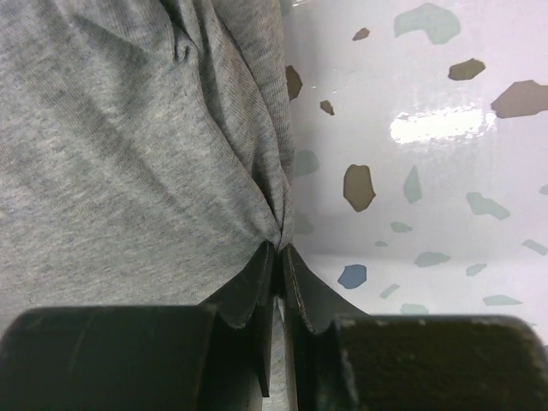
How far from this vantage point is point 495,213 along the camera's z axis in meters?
0.13

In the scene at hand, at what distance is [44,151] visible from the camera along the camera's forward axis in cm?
14.1

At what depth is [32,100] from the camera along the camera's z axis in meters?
0.13

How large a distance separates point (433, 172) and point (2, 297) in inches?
9.34

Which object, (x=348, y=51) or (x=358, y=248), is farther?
(x=358, y=248)

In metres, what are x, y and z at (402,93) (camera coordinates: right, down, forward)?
(0.041, -0.040, 0.115)

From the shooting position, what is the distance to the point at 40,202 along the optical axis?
0.15 m

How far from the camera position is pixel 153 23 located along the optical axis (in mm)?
109

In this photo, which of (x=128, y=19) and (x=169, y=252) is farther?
(x=169, y=252)

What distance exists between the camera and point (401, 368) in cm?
3.1

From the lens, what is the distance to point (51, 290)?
0.18m

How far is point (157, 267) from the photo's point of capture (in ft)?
0.54

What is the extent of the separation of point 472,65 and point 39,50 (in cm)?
15.1

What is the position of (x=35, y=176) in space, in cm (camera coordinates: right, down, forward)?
(-10.9, -1.5, 14.7)

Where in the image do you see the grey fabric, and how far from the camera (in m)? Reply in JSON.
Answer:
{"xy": [112, 154], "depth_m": 0.136}

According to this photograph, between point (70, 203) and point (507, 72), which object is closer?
point (507, 72)

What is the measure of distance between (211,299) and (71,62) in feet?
0.34

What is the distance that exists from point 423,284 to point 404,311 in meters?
0.02
